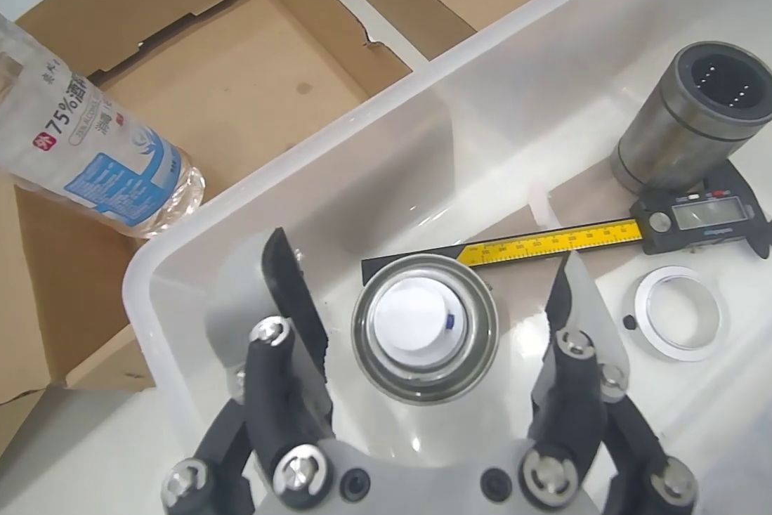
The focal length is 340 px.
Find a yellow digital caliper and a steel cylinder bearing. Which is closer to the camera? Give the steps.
Yellow digital caliper: pixel (578, 237), depth ≈ 19.0 cm
Steel cylinder bearing: pixel (693, 126), depth ≈ 14.8 cm
Compare the depths: 14.8 < 19.0
Closer: steel cylinder bearing
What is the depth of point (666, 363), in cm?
17.1
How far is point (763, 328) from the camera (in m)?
0.172
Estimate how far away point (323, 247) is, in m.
0.168
